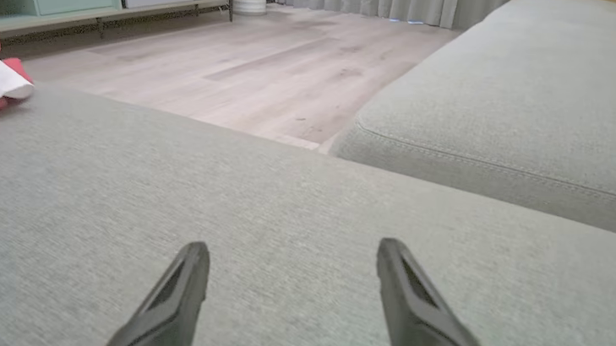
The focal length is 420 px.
**What's the range from the camera to pixel <487, 270>? Answer in a sentence.**
Pixel <487, 270> has a depth from the camera of 19.3 cm.

**Depth reading at pixel <323, 341>? Answer in a sentence.**
The depth of pixel <323, 341> is 14.4 cm.

**is pixel <409, 116> more distant from the lens than pixel <121, 52>
Write 1 for yes and 0 for no.**
0

**Seen from the camera, which is farther off, pixel <282, 332> or pixel <335, 164>? Answer in a sentence.**
Of the two, pixel <282, 332> and pixel <335, 164>, the farther is pixel <335, 164>.

**Given 100 cm, is pixel <386, 78> nearer the camera than that? Write 1 for yes and 0 for no.**
0

